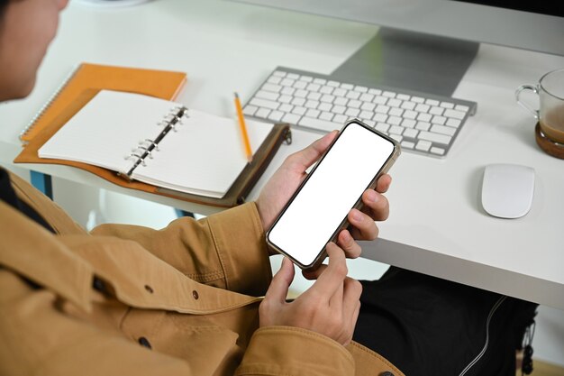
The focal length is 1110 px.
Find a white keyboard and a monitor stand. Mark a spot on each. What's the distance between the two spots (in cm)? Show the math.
White keyboard: at (362, 105), depth: about 138.4 cm
Monitor stand: at (409, 62), depth: about 148.5 cm
Difference in the image plane: about 9.5 cm
Depth difference = 148.5 - 138.4 = 10.1 cm
Distance = sqrt(difference in the image plane^2 + depth difference^2) = sqrt(9.5^2 + 10.1^2) = 13.9 cm
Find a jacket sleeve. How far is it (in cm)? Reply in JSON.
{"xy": [209, 248], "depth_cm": 123.1}
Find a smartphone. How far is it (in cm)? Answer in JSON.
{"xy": [332, 193], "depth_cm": 119.4}
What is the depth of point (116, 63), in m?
1.52
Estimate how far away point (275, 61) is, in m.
1.51
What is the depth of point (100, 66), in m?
1.50
